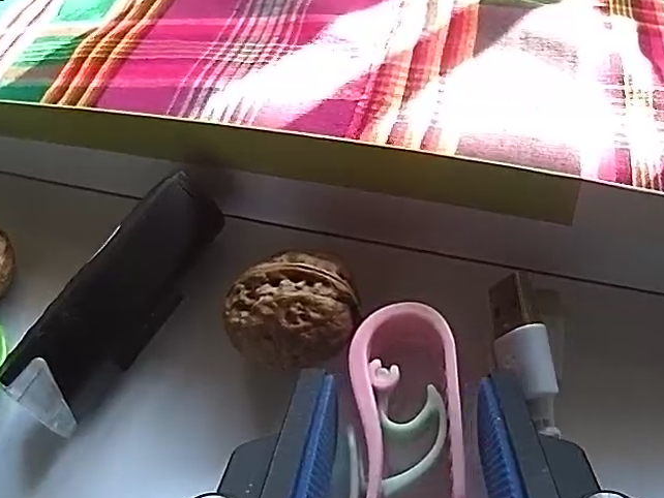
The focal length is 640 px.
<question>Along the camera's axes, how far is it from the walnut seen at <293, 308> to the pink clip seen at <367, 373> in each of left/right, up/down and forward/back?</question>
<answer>1.5 centimetres right, 1.2 centimetres down and 0.4 centimetres back</answer>
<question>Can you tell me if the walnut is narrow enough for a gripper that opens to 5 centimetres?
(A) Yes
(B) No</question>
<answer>(A) Yes</answer>
